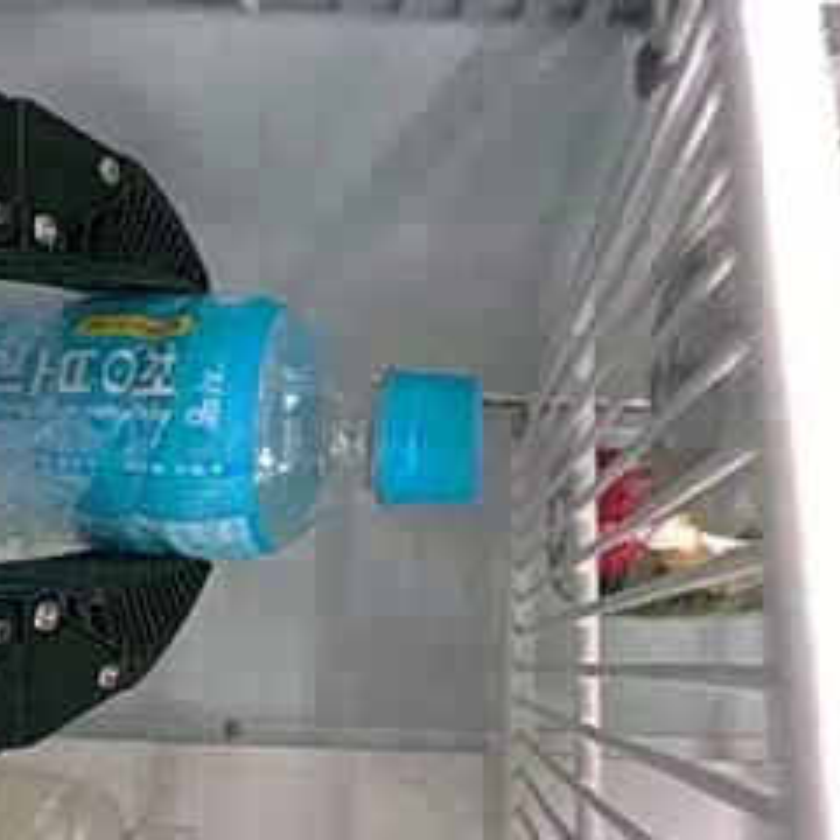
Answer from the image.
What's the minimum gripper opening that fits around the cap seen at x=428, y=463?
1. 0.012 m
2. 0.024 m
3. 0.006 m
2.
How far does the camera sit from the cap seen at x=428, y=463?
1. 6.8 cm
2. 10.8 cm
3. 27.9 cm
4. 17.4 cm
4.
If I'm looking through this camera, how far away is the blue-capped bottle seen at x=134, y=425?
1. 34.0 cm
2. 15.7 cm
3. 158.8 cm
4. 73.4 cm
2.
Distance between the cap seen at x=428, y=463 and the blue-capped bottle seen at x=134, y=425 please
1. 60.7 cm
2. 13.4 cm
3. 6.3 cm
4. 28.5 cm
3.
